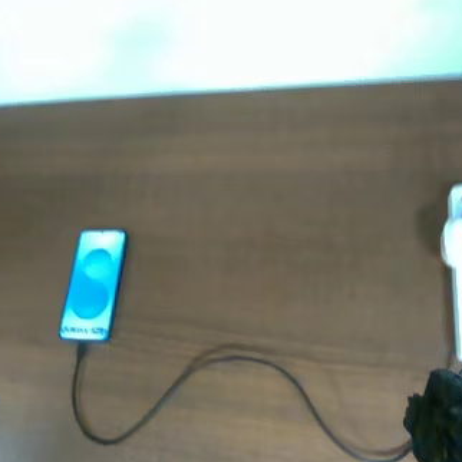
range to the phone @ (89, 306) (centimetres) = 63
